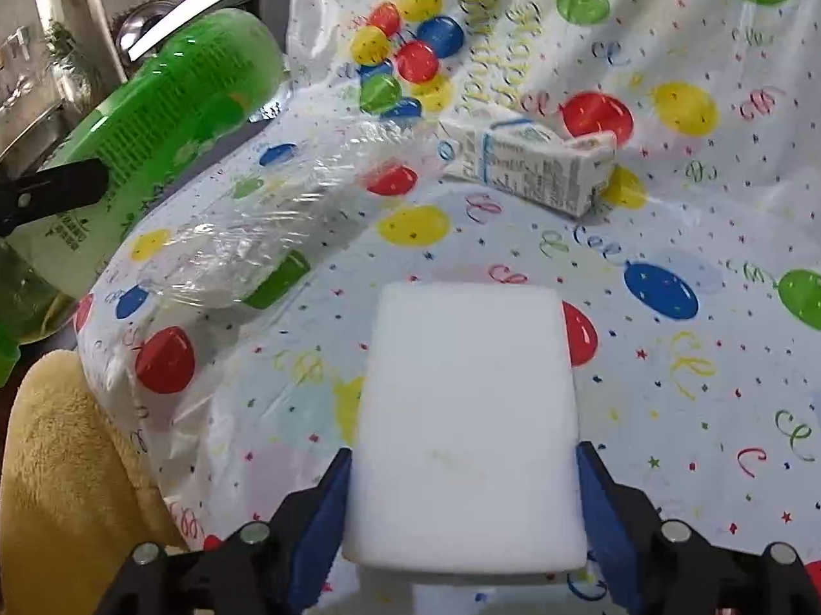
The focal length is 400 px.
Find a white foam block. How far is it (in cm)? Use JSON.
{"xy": [466, 431], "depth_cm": 11.6}
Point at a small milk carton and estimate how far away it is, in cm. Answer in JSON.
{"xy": [528, 164], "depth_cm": 20.6}
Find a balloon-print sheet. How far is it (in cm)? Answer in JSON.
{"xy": [753, 374], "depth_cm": 15.7}
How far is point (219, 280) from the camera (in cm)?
20.1
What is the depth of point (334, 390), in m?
0.157
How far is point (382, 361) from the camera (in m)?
0.129
